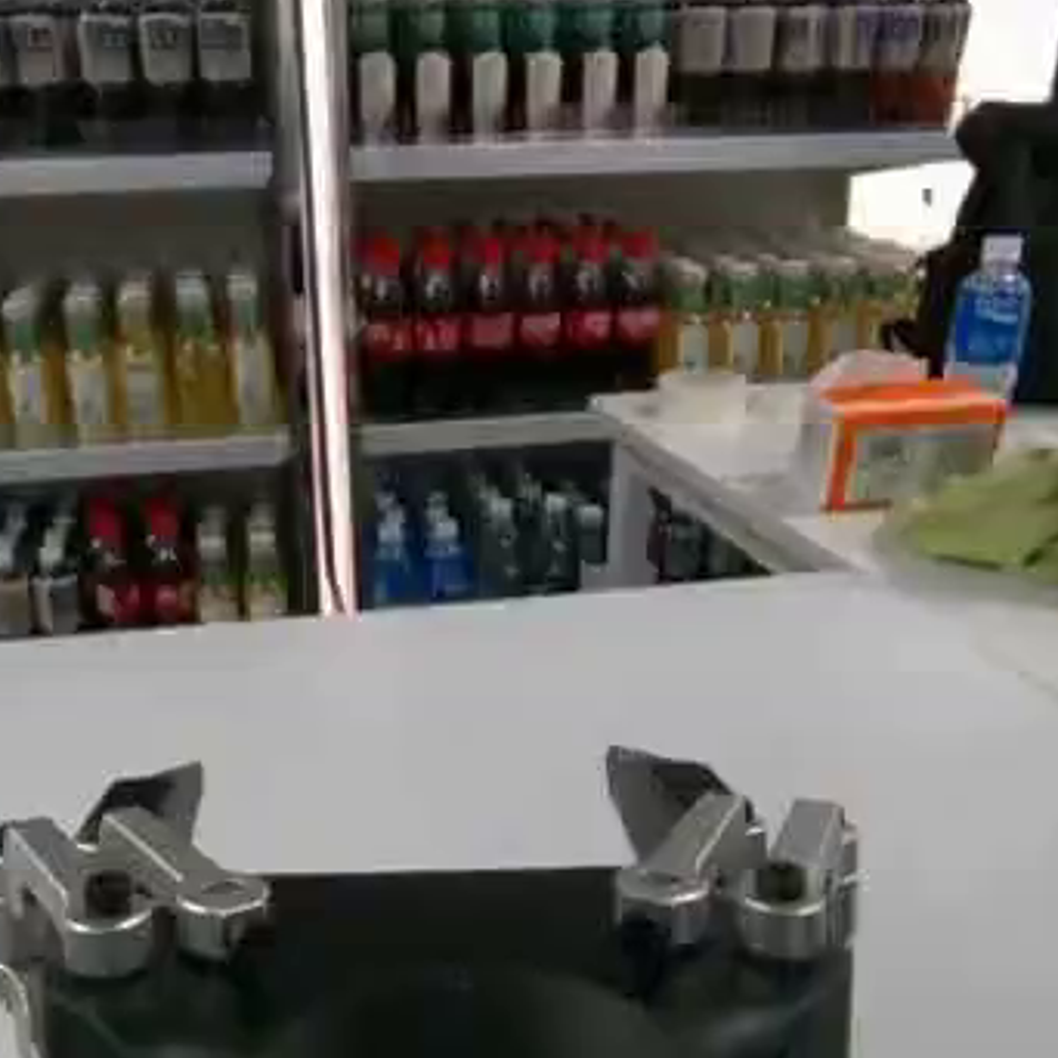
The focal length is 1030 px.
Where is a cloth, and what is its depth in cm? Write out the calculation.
Position in the image: (1037, 518)
Edge pixels: (1002, 460), (1034, 576)
Apparent size = sqrt((1034 - 1002)^2 + (576 - 460)^2) = 120 px
True size ≈ 8.7 cm
Distance = focal length * true size / apparent size = 1030 * 8.7 / 120 = 74.7 cm
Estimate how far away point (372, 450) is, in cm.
139.8
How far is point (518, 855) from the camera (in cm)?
45.1
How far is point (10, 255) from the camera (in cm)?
159.1
